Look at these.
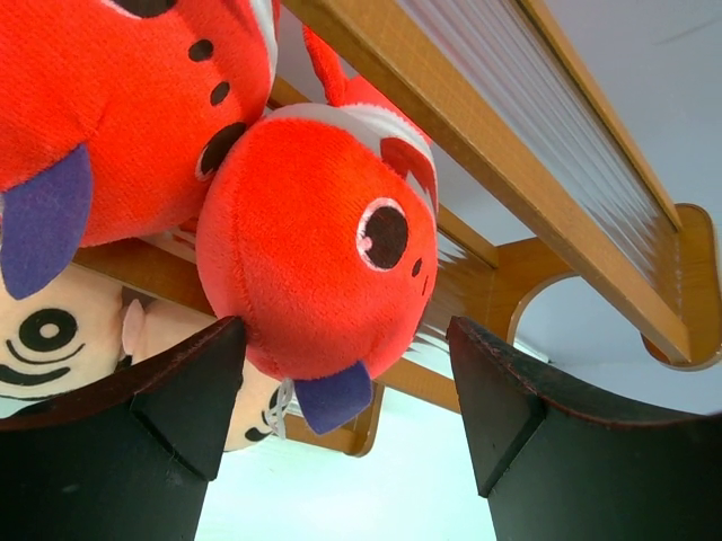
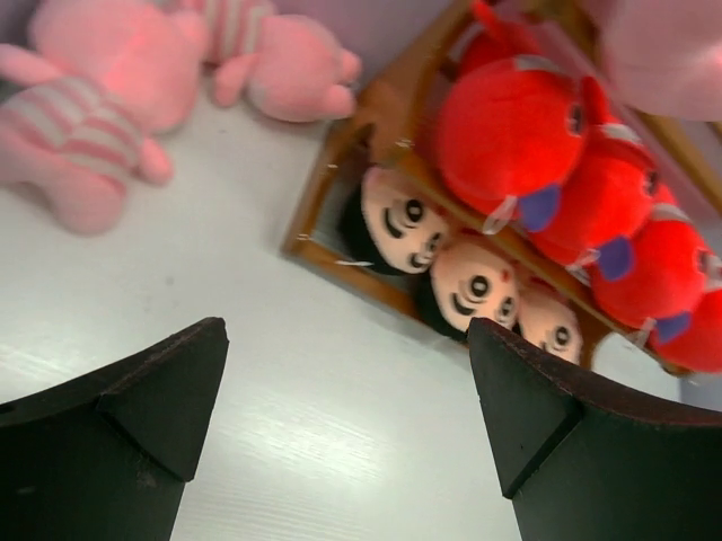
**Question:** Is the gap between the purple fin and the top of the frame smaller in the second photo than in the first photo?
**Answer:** Yes.

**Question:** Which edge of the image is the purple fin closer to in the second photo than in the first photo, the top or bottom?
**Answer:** Top.

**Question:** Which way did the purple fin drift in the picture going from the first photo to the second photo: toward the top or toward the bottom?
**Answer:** Toward the top.

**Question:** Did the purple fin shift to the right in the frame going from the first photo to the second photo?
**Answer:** Yes.

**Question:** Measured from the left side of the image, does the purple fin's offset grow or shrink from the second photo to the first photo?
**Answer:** Shrink.

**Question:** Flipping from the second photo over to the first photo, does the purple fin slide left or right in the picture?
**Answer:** Left.

